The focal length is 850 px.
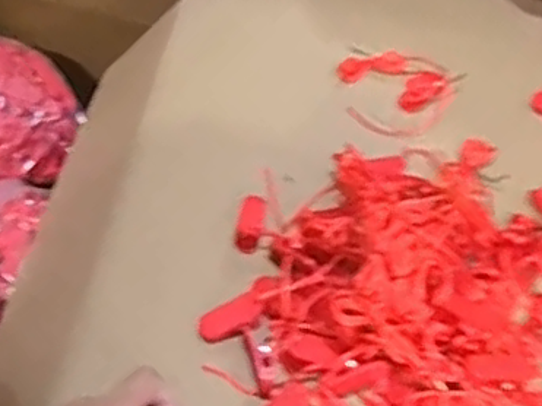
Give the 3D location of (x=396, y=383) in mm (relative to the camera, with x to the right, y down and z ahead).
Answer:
(83, 122, 596)

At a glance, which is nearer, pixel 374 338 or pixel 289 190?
pixel 374 338

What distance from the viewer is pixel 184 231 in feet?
2.163

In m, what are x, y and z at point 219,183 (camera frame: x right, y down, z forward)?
(-0.042, -0.016, 0.685)

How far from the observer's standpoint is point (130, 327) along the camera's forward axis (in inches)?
23.84

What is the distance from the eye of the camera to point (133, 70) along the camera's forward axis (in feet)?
2.637

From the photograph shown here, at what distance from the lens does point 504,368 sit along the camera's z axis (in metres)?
0.584

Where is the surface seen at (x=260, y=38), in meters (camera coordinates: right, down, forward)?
(-0.011, -0.149, 0.784)

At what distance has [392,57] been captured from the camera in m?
0.772

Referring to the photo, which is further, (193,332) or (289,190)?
(289,190)

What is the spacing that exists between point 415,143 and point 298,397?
0.258 metres

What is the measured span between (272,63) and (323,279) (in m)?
0.229

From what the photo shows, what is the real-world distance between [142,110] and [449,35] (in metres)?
0.290

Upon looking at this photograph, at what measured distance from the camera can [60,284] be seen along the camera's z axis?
0.674 metres

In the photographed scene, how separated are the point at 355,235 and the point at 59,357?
0.228 m

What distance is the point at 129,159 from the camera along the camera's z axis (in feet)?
2.337

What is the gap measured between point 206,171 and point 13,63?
11.50 inches

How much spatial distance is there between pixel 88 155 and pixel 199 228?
16.9cm

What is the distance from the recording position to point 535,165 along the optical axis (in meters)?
0.728

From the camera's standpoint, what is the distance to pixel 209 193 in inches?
26.72
